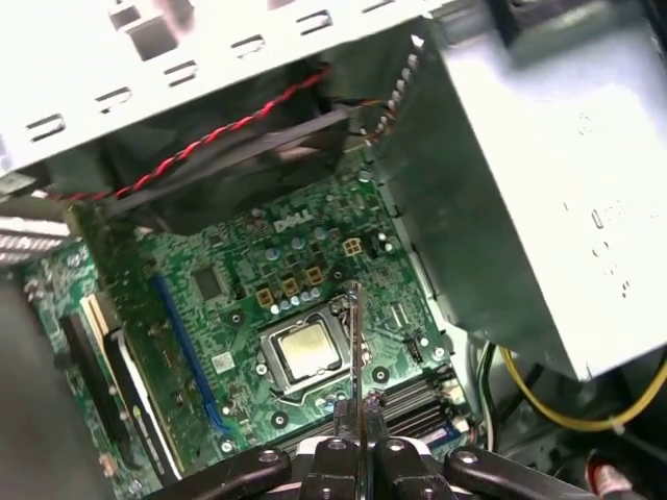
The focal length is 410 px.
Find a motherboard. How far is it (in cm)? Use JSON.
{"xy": [216, 320], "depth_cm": 28.0}
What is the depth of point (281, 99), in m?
0.136
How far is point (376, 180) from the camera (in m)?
0.297
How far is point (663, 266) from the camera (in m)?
0.149
